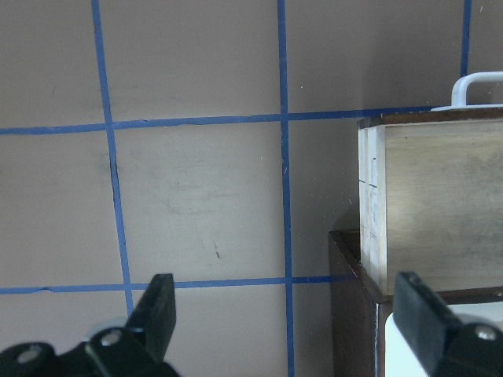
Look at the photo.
(1) what sideways move puts the gripper in line with the drawer @ [440, 204]?
A: right 176 mm
B: left 176 mm
Solution: A
(2) How far does the TCP still need to travel forward to reach the level of the drawer @ [440, 204]?
A: 232 mm
B: 362 mm
C: 148 mm
Solution: A
